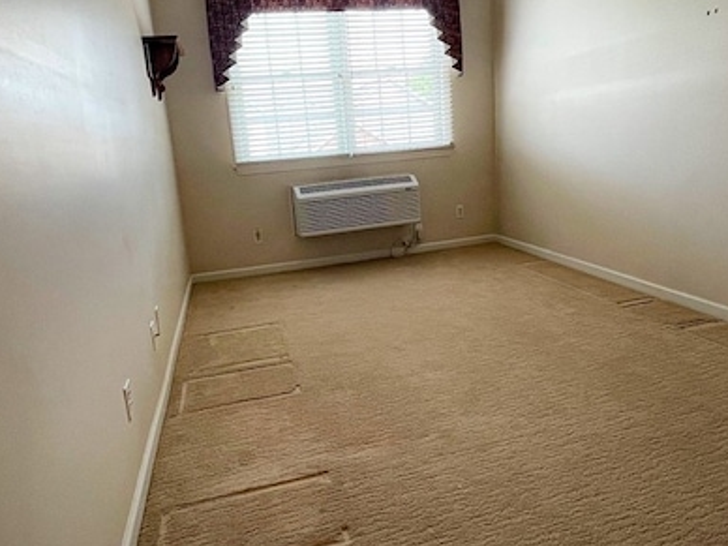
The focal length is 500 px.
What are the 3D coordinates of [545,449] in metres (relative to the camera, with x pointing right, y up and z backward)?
(0.60, -0.58, -1.73)

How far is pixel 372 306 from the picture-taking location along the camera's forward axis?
3.19 meters

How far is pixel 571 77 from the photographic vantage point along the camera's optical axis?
11.2ft

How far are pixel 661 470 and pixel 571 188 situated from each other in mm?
2433

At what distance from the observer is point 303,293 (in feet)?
11.6

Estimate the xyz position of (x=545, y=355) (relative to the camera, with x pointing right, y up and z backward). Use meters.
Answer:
(0.84, -0.38, -2.39)

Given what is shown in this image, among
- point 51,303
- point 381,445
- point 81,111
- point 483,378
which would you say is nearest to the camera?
point 51,303

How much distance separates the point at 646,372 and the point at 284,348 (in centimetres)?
168

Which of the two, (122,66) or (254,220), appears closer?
(122,66)

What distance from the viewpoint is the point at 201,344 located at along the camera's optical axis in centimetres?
272

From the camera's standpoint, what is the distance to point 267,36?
11.9ft

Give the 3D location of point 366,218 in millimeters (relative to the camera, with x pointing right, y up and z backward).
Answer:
(12, 461, -4028)

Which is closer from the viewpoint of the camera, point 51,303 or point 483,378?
point 51,303

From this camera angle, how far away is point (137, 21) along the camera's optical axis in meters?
2.65

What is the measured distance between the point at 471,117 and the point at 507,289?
174 centimetres

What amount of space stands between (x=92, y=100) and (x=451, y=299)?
7.67 feet

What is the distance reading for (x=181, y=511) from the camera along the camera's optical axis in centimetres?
153

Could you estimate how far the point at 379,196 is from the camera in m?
4.03

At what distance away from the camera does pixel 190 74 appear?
356cm

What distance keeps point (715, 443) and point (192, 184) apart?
346 cm

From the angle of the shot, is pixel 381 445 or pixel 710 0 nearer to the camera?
pixel 381 445

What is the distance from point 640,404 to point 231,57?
131 inches

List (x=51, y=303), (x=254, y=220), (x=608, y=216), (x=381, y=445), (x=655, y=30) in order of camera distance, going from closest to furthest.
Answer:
(x=51, y=303) → (x=381, y=445) → (x=655, y=30) → (x=608, y=216) → (x=254, y=220)
